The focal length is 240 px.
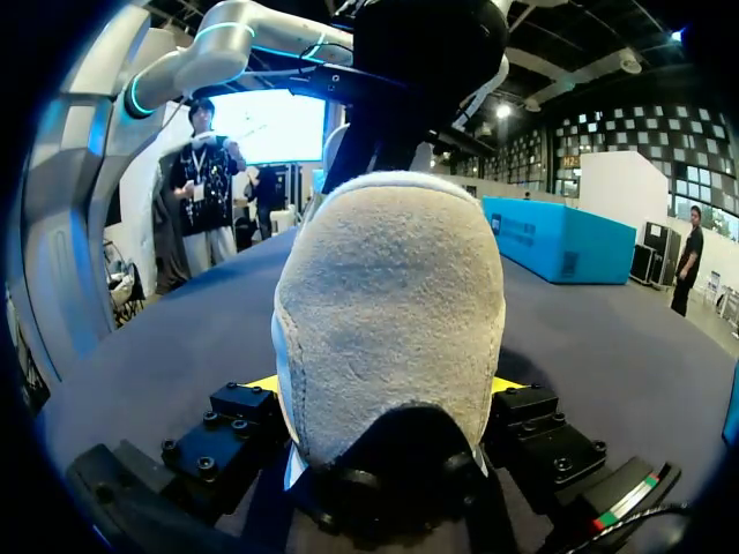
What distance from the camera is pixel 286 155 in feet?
5.11

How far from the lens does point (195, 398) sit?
0.12m

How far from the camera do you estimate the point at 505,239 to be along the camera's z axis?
0.53 m

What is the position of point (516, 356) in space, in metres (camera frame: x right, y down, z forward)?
(0.114, 0.063, 0.182)

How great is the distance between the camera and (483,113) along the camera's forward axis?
5.01 metres

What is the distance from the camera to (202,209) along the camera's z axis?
1118mm

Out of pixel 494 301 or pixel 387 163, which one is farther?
pixel 387 163

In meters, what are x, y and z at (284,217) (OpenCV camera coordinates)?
(-1.864, -1.223, 4.105)

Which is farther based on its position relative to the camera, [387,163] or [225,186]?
[225,186]

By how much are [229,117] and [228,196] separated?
770 mm

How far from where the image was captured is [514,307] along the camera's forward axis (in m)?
0.27

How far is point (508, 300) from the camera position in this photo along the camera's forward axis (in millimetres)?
292

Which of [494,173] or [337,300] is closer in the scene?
[337,300]

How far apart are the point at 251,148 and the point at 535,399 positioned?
6.707 ft

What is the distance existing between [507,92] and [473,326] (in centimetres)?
675.4

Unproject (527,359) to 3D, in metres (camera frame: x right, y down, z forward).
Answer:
(0.122, 0.065, 0.176)

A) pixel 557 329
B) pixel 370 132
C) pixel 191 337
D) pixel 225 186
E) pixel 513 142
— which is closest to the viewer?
pixel 370 132

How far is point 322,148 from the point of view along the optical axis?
163.9 centimetres

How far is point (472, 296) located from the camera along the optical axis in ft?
0.20

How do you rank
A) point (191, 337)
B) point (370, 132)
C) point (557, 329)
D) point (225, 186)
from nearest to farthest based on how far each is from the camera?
point (370, 132), point (191, 337), point (557, 329), point (225, 186)

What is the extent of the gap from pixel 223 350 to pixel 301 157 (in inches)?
72.27

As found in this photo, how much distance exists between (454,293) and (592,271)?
0.50 m

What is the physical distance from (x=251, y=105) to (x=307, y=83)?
199.4cm
